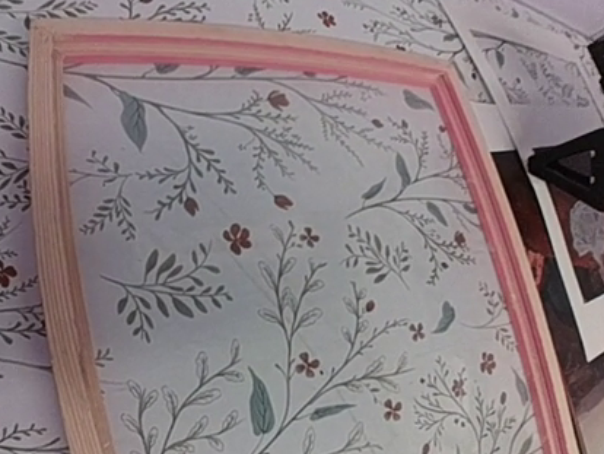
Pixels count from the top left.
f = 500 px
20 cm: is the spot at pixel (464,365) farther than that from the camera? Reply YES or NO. YES
